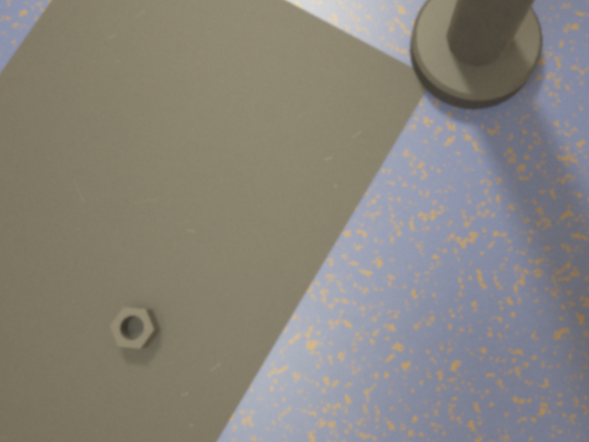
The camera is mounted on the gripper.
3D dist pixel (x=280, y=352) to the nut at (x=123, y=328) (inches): 4.2
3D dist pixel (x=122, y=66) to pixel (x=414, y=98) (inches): 8.5
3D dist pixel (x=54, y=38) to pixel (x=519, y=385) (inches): 16.3
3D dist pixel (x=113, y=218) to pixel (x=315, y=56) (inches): 7.3
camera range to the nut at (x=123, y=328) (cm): 40.1
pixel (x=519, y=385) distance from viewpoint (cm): 37.5
